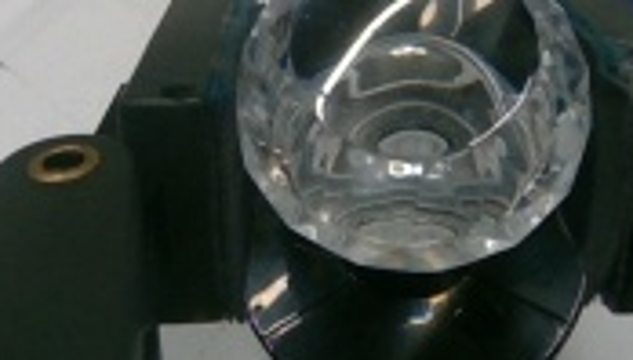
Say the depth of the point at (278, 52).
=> Approx. 9.7 centimetres
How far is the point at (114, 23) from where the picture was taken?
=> Approx. 18.5 centimetres
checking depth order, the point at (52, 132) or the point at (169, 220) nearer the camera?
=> The point at (169, 220)
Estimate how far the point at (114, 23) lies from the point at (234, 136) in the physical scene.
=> Approx. 10.7 centimetres
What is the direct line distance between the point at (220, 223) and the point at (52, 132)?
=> Approx. 10.2 centimetres
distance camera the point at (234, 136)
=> Approx. 9.0 centimetres
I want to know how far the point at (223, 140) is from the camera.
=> Approx. 8.5 centimetres
